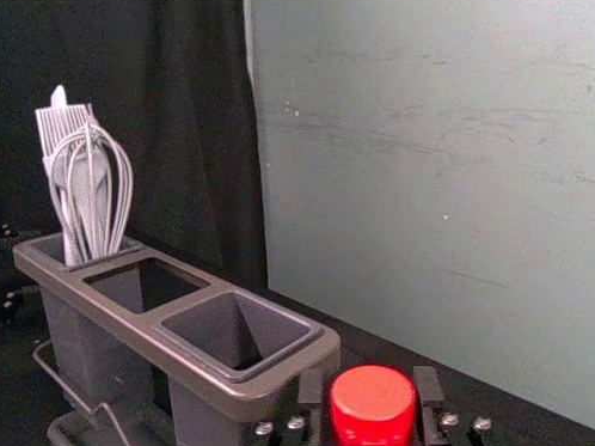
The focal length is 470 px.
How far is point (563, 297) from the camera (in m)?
0.663
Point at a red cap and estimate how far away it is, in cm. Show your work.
Position in the image: (373, 397)
Endpoints: (331, 418), (413, 418)
Apparent size = 413 − 331 = 82 px
Actual size ≈ 2.5 cm
Distance = focal length × actual size ÷ apparent size = 470 × 2.5 ÷ 82 = 14.3 cm
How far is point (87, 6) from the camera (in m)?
0.778
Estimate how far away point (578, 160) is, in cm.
60.7
